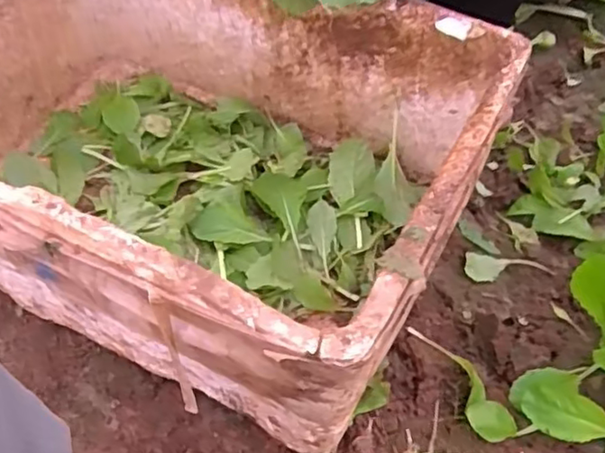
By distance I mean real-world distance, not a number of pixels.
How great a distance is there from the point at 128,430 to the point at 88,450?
0.049 m

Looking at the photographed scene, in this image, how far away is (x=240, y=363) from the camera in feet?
1.647

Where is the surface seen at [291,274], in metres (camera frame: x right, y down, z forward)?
(-0.017, 0.060, 0.743)

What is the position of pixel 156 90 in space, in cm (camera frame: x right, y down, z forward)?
(-21.5, -19.2, 91.0)

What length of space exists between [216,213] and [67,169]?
23.4 centimetres

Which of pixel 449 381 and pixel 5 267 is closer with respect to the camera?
pixel 5 267

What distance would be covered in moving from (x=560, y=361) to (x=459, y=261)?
172 millimetres

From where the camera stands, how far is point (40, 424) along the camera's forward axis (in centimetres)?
37.7

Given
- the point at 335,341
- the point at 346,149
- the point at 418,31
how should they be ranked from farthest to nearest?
1. the point at 346,149
2. the point at 418,31
3. the point at 335,341

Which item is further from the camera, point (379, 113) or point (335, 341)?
point (379, 113)

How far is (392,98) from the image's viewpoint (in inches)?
31.51

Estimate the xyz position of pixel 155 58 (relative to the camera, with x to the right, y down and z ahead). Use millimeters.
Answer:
(-219, -239, 925)

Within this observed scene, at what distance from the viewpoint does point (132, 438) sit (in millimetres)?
647

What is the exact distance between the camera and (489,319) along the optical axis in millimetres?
781

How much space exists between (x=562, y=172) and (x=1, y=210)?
765mm

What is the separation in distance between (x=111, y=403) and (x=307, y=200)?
33.8 centimetres

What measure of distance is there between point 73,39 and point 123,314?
487mm

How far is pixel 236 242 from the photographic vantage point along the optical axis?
75.1 cm

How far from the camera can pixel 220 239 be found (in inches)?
29.52

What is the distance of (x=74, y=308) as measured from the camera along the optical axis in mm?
621

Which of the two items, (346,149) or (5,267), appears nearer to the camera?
(5,267)

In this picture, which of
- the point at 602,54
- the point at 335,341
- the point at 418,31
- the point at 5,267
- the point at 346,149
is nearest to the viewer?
the point at 335,341

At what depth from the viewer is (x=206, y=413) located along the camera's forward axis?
68.4 cm
